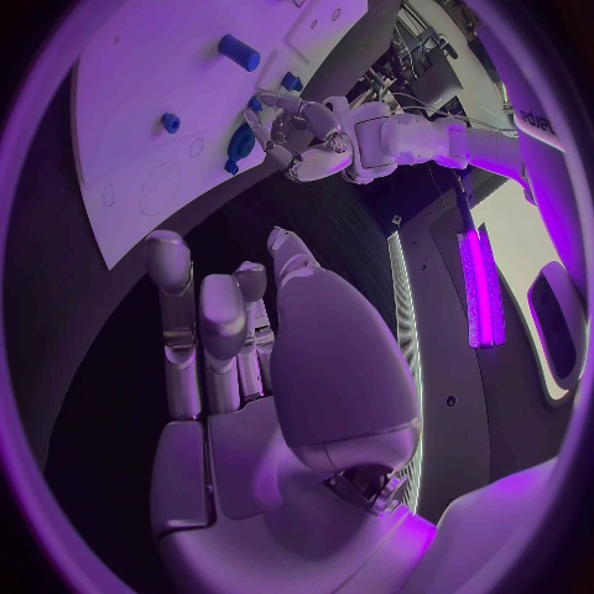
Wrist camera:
<question>I'm trying to figure out if the spot at (x=383, y=281) or the spot at (x=204, y=187) is closer to the camera. Which?</question>
<answer>spot at (x=204, y=187)</answer>
<question>I'd like the distance from the camera to the spot at (x=223, y=173). In centimetres, please.</question>
<answer>26.5</answer>
<question>Quick sanity check: the spot at (x=219, y=120) more than 7.3 cm out from the camera? Return a boolean.</question>
<answer>True</answer>
<question>How far is the spot at (x=394, y=241) from me, looking through this camera? In centimetres, please.</question>
<answer>289.4</answer>
<question>Any idea how far the spot at (x=394, y=241) is from the spot at (x=223, y=173)? In centimetres, please.</question>
<answer>347.0</answer>
<question>If I'm looking through this camera, how far away is the spot at (x=230, y=156)? In centimetres, please.</question>
<answer>22.9</answer>
